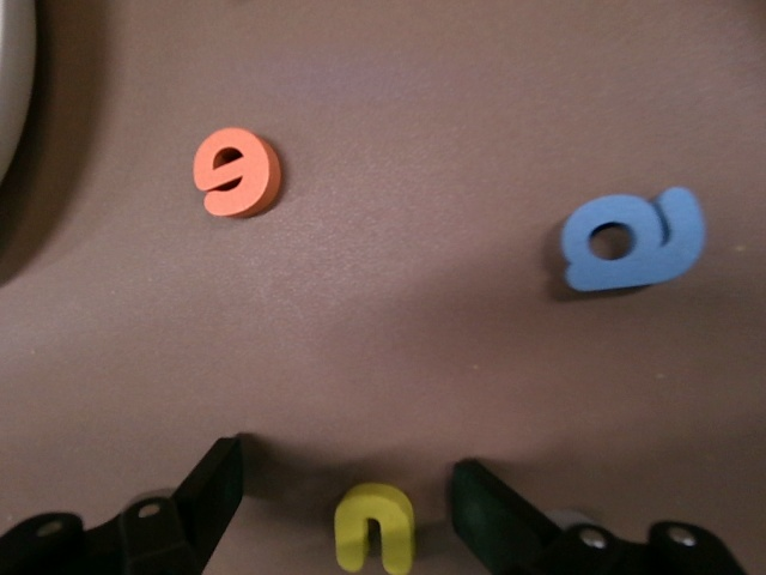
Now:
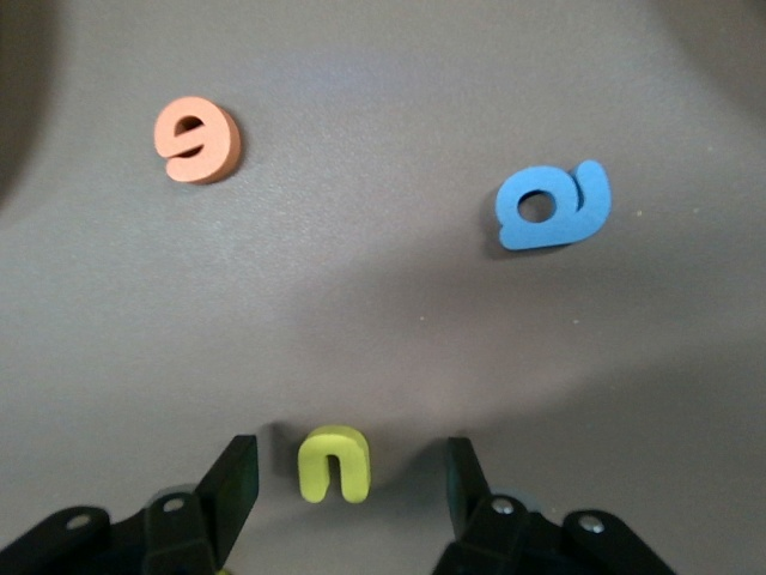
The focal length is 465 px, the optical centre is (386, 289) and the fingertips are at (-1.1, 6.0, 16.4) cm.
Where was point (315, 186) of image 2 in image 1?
[358, 219]
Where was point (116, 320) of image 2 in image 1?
[151, 359]
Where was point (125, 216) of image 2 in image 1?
[163, 251]
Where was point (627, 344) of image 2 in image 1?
[727, 404]
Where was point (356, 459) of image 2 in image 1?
[399, 525]
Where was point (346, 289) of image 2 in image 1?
[391, 332]
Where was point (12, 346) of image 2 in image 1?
[52, 382]
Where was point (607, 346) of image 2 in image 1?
[700, 406]
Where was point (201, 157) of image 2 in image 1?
[239, 190]
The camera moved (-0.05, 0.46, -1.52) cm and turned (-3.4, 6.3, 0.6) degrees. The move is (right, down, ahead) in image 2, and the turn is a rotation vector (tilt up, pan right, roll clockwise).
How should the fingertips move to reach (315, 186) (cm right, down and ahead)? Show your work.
In image 1: (358, 219)
Lens distortion: small
Without the rotation = (358, 219) rotated by (3.4, -6.3, -0.6) degrees = (305, 190)
Shift in x = 305 - 315 = -10 px
Pixels from centre = 305 - 386 = -81 px
Depth = (focal length * move right - pixels from centre * move ahead) / shift = (465 * (-0.05) - (-81) * (-1.52)) / (-10) = (-23.25 - 123.12) / (-10) = -146.37 / (-10) = 14.6 cm
Right of the camera = (x - centre x) * depth / focal length = (315 - 386) * 14.6 / 465 = -2.2 cm
Down from the camera = (y - centre y) * depth / focal length = (186 - 289) * 14.6 / 465 = -3.2 cm
Offset = (right, down, depth) - fingertips = (-2.2, -3.2, 14.6) - (-1.1, 6.0, 16.4) = (-1.1, -9.2, -1.8) cm
Between the fingers? no
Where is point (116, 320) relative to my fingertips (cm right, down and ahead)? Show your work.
In image 1: (151, 359)
Lens distortion: small
Without the rotation = (151, 359) rotated by (3.4, -6.3, -0.6) degrees = (86, 337)
Shift in x = 86 - 116 = -30 px
Pixels from centre = 86 - 386 = -300 px
Depth = (focal length * move right - pixels from centre * move ahead) / shift = (465 * (-0.05) - (-300) * (-1.52)) / (-30) = (-23.25 - 456) / (-30) = -479.25 / (-30) = 16.0 cm
Right of the camera = (x - centre x) * depth / focal length = (116 - 386) * 16.0 / 465 = -9.3 cm
Down from the camera = (y - centre y) * depth / focal length = (320 - 289) * 16.0 / 465 = 1.1 cm
Offset = (right, down, depth) - fingertips = (-9.3, 1.1, 16.0) - (-1.1, 6.0, 16.4) = (-8.2, -4.9, -0.4) cm
Between the fingers? no
